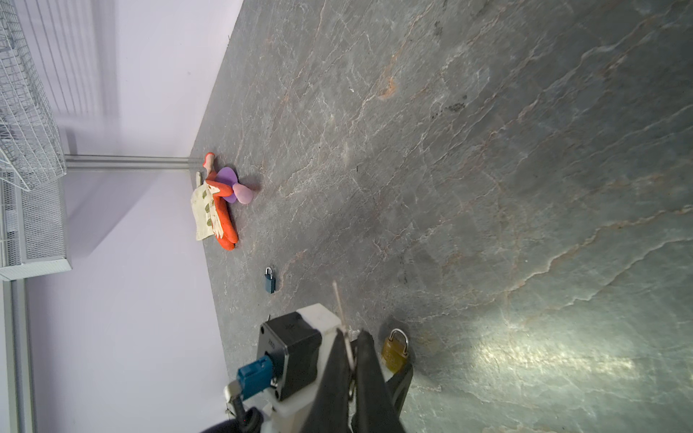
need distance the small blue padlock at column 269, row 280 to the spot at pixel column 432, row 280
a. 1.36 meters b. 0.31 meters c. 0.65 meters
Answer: b.
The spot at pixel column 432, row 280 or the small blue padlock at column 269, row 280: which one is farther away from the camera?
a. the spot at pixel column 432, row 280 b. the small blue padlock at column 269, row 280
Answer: b.
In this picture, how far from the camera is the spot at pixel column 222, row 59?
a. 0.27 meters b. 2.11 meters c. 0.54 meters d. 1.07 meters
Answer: c.
